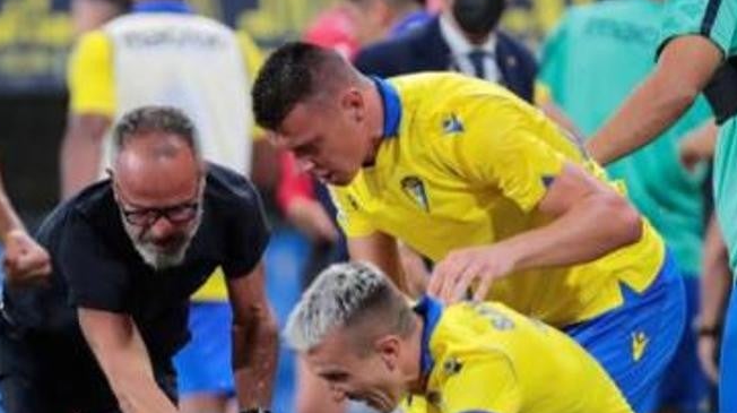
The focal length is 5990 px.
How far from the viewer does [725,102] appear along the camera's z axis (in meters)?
16.1

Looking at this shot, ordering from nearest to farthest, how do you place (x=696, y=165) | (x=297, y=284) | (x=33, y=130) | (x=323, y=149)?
1. (x=323, y=149)
2. (x=696, y=165)
3. (x=297, y=284)
4. (x=33, y=130)

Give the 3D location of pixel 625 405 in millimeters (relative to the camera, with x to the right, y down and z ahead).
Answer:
(631, 488, 14716)

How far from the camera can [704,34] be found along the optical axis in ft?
50.7

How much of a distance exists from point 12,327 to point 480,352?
12.6 feet

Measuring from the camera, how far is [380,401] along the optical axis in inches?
550

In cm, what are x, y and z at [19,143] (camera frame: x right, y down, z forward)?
(-211, -38, 3622)

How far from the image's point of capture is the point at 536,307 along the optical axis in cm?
1624

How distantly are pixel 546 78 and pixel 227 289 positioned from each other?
22.7 ft

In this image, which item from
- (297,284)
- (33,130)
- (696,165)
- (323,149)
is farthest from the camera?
(33,130)

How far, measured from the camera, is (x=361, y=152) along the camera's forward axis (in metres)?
15.3

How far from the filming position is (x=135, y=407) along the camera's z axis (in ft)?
51.9

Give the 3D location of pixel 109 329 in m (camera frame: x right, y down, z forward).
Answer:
(-0.70, 0.33, 16.07)

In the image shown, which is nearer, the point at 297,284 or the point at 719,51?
the point at 719,51

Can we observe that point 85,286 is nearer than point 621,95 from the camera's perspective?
Yes

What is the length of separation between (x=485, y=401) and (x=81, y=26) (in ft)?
46.0

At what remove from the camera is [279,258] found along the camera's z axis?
101ft

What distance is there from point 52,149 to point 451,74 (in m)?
20.4

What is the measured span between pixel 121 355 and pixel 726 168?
172cm

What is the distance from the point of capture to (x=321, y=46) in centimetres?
1551

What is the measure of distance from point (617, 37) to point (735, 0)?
776 cm

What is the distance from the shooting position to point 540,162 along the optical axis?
50.1ft

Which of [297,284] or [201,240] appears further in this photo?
[297,284]
